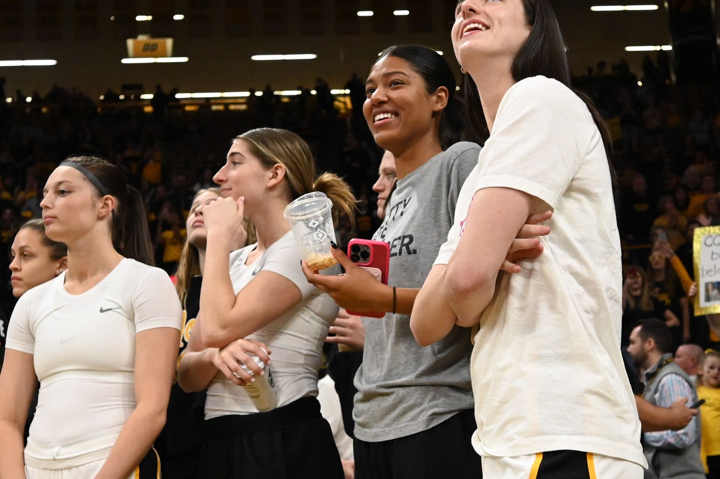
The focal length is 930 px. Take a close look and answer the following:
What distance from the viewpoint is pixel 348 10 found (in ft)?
53.8

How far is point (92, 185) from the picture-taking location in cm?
285

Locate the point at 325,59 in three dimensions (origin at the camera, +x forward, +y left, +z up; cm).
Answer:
(1800, 67, 348)

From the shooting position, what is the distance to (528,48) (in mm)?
1949

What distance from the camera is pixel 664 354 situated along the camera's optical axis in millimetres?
5931

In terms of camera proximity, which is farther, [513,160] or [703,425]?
[703,425]

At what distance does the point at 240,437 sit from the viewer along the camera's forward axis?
2.60 m

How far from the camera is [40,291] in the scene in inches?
110

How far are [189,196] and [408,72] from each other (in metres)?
11.4

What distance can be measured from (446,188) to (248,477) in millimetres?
961

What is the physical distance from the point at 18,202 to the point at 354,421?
12.3m

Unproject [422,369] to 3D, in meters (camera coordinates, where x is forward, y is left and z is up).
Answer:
(2.22, -0.15, -0.31)

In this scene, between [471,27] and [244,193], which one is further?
[244,193]

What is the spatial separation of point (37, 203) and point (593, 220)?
471 inches

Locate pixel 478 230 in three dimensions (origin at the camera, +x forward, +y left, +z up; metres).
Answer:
(1.67, -0.21, 0.02)

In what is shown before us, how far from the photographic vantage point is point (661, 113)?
15.1 metres

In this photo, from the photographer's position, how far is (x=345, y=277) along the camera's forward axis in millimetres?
2126

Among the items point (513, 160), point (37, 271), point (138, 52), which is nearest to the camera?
point (513, 160)

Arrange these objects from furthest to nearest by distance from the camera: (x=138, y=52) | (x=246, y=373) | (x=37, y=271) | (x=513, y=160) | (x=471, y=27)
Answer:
(x=138, y=52) → (x=37, y=271) → (x=246, y=373) → (x=471, y=27) → (x=513, y=160)

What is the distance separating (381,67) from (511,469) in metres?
1.34

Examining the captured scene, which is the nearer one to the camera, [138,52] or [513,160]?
[513,160]

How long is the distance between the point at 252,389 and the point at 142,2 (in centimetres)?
1575

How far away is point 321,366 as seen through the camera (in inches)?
116
